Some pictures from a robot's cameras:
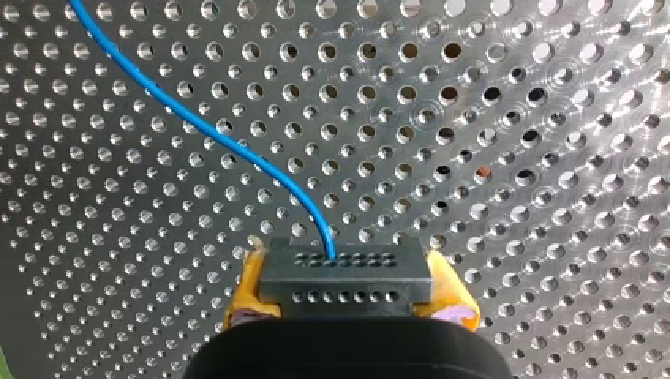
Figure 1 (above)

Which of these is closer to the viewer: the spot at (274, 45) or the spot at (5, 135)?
spot at (274, 45)
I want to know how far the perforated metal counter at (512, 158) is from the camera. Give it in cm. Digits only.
23.8
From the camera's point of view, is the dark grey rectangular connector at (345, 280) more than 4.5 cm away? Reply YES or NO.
YES
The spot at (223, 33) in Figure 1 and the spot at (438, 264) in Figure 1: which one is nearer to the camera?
spot at (438, 264) in Figure 1
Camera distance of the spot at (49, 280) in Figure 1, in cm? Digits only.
34.4
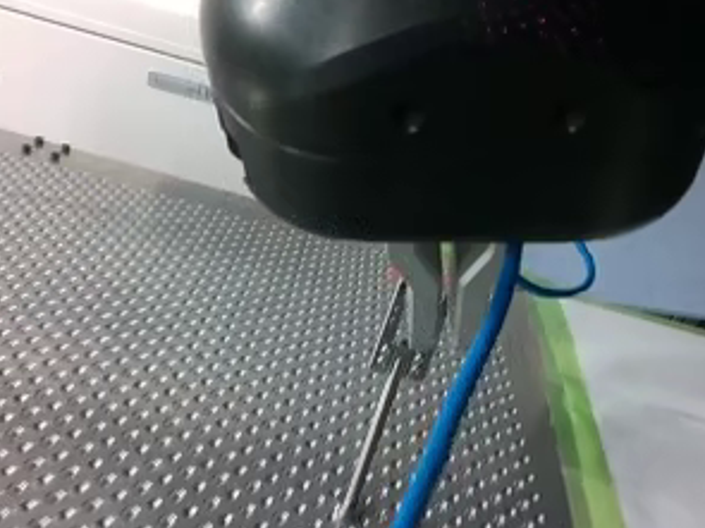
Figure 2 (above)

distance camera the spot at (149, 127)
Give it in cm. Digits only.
129.3
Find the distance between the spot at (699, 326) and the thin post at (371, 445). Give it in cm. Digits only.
63.9
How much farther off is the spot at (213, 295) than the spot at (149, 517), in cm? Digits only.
23.0
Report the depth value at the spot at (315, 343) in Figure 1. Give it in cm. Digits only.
7.9
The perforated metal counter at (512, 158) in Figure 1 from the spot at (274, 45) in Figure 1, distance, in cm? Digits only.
13.3
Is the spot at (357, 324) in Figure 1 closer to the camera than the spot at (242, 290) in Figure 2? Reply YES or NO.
YES
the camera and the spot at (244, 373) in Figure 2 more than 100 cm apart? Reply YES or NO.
NO
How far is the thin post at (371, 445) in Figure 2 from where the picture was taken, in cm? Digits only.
41.6
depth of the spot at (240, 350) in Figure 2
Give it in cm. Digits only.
56.3
